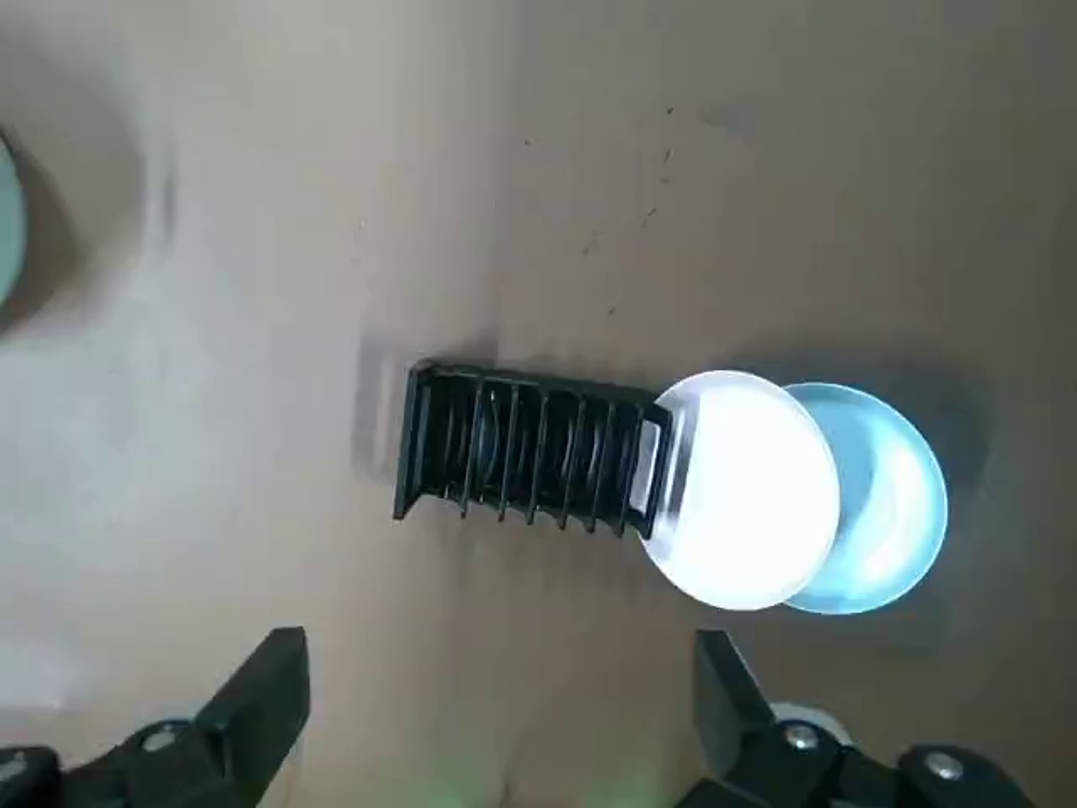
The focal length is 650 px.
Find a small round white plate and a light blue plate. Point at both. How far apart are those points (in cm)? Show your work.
Small round white plate: at (749, 504), depth ≈ 52.8 cm
Light blue plate: at (892, 529), depth ≈ 51.8 cm
Offset in the image plane ≈ 11.3 cm
Depth offset = 52.8 - 51.8 = 1.0 cm
Straight-line distance = sqrt(offset in the image plane^2 + depth offset^2) = sqrt(11.3^2 + 1.0^2) = 11.3 cm
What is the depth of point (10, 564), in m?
0.577
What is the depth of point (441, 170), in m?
0.537
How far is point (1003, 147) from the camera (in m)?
0.551
